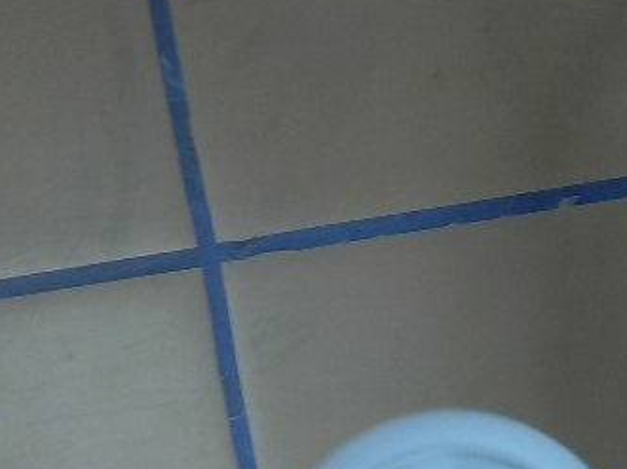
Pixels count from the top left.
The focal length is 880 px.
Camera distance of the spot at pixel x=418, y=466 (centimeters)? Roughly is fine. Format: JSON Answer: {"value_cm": 13}
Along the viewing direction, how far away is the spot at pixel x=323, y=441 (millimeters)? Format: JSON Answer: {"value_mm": 447}
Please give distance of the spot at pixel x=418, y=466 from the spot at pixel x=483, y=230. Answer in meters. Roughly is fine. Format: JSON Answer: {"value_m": 0.30}
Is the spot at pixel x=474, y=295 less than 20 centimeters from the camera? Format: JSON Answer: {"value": false}
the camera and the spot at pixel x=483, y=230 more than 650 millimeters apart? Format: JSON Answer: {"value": false}
